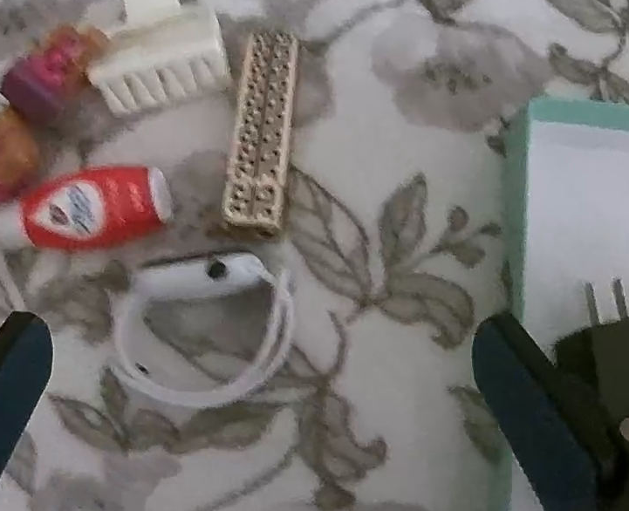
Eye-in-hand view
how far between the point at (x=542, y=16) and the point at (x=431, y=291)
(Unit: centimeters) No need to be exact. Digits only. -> 14
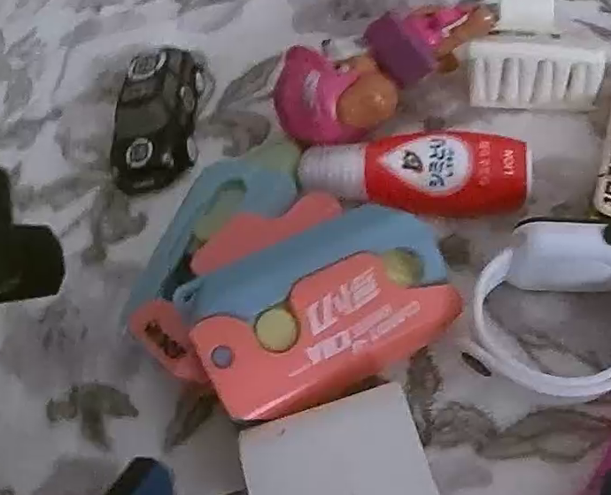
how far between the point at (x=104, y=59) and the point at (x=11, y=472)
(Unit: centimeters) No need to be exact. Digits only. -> 21
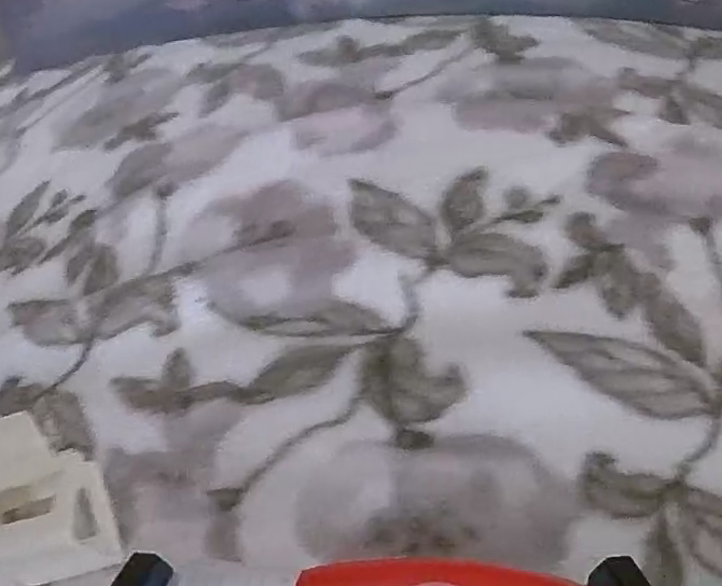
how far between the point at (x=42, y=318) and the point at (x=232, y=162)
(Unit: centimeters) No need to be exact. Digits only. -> 10
